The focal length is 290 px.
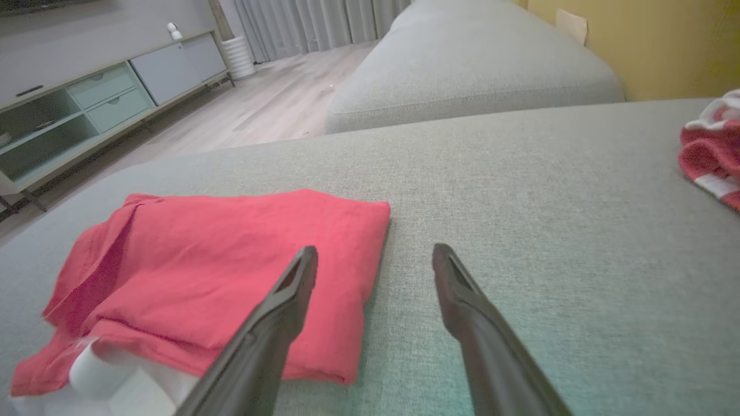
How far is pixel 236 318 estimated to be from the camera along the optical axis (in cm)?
13.9

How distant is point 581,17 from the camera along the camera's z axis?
650 millimetres

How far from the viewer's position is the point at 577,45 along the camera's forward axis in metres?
0.55

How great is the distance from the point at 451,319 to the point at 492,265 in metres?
0.09

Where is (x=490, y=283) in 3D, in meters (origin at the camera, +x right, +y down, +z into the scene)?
(0.065, 0.028, 0.153)

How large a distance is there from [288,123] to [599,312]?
171.8cm

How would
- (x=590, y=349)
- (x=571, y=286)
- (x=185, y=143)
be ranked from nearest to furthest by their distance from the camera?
(x=590, y=349)
(x=571, y=286)
(x=185, y=143)

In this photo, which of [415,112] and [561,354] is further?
[415,112]

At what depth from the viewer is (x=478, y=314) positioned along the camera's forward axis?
2.97 inches

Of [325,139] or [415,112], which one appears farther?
[415,112]

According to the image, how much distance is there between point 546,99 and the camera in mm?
466

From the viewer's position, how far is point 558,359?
12.2cm

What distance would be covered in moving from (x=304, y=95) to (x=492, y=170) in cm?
208.7

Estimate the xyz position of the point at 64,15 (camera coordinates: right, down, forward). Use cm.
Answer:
(-200.3, -140.8, 169.5)

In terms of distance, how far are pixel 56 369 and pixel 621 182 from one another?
36.5 cm

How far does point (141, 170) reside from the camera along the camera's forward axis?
1.455 ft

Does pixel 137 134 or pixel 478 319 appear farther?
pixel 137 134

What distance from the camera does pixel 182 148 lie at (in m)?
1.69

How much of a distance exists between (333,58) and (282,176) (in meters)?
3.08

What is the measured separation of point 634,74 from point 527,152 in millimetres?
437

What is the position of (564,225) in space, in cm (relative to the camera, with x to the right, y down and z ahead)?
(11.8, -0.3, 17.1)

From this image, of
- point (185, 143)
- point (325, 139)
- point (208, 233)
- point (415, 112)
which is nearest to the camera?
point (208, 233)

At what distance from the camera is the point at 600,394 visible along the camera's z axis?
11.1 cm
